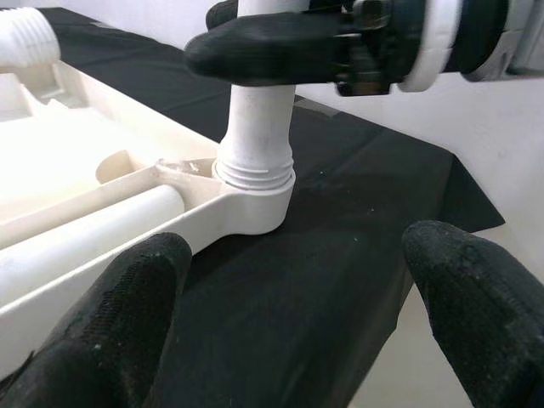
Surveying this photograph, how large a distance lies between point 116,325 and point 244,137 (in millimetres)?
150

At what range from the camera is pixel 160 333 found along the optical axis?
73 millimetres

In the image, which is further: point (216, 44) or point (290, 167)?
point (290, 167)

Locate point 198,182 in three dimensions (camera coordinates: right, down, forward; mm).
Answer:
(-49, -13, 220)

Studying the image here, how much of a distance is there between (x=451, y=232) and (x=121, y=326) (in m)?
0.076

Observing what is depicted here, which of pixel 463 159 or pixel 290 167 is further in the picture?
pixel 463 159

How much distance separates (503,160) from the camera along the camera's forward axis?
37.7 centimetres

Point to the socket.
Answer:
[255,209]

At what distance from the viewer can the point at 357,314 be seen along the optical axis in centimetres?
20.8

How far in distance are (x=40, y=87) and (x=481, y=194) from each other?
47.3 cm

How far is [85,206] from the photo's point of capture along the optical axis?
19.9 cm

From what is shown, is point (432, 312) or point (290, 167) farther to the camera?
point (290, 167)

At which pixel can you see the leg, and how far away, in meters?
(255, 128), 0.195 meters

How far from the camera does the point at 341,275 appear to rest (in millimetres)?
221

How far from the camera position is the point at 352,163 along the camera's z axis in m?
0.343

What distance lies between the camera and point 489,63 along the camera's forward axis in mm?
132

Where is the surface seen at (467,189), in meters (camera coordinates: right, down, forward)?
(0.215, -0.016, 0.383)

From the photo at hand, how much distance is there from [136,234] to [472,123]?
1.221 ft

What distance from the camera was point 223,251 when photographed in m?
0.221
